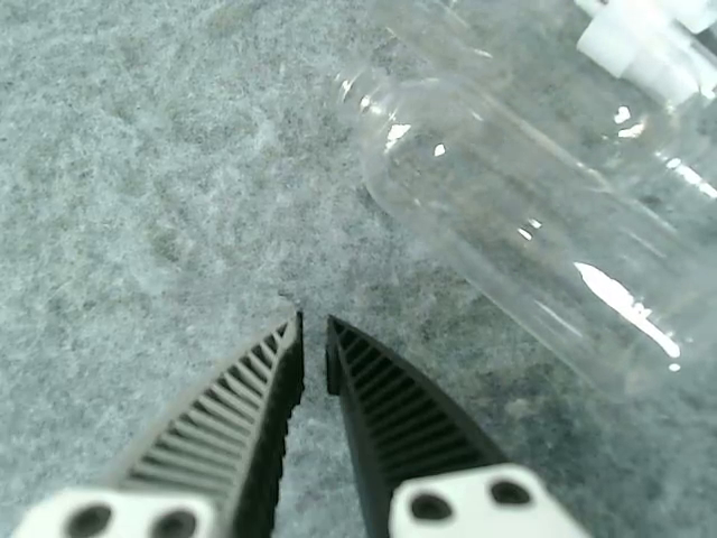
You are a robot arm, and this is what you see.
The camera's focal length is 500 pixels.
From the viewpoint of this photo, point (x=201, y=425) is 3.8 inches away.
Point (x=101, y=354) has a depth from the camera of 6.1 inches.
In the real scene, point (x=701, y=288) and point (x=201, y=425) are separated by 5.1 inches, point to point.
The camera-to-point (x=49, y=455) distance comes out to 5.9 inches.
